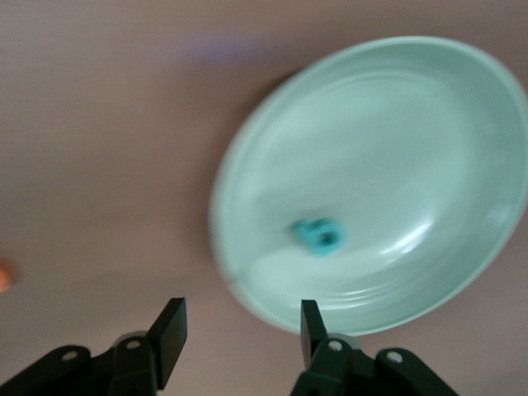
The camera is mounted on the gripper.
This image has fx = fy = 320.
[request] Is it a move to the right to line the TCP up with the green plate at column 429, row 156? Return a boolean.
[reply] True
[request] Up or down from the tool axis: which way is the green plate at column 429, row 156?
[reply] Up
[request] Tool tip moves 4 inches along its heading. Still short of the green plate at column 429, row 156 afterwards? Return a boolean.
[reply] False
